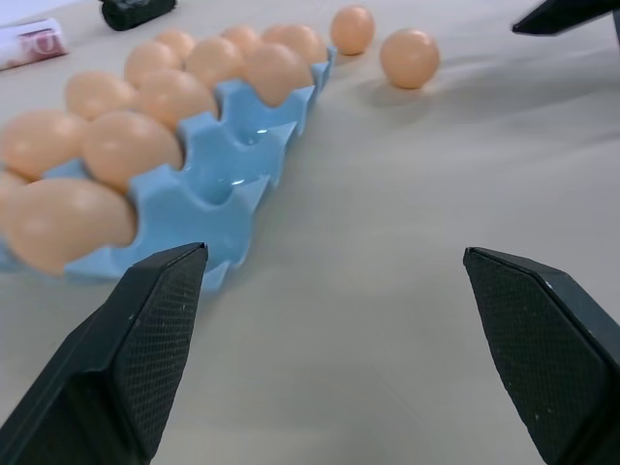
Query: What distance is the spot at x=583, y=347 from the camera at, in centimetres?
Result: 6.0 centimetres.
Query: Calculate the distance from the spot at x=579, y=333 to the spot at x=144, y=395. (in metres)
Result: 0.073 metres.
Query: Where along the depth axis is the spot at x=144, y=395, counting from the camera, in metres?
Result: 0.065 metres.
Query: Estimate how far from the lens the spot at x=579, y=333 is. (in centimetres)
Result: 6.1 centimetres.
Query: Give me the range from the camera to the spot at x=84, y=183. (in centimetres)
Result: 14.0 centimetres.
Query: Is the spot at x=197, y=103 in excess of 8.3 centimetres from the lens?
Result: Yes.
